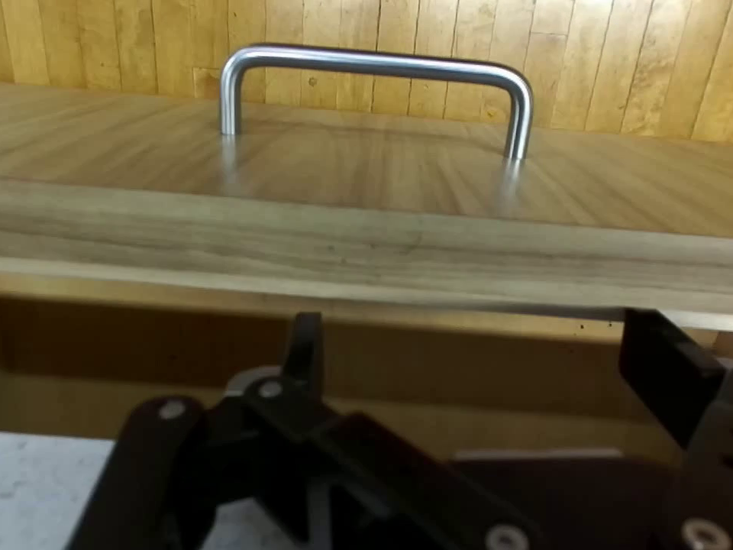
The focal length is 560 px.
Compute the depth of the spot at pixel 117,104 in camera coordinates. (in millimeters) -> The camera is 240 mm from the spot at pixel 117,104.
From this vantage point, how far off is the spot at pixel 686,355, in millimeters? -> Approximately 127 mm.
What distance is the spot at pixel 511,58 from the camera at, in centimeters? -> Depth: 86.7 cm.
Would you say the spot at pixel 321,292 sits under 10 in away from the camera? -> Yes
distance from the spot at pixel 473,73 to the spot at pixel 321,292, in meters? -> They're about 0.096 m apart.
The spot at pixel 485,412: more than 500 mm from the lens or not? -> No
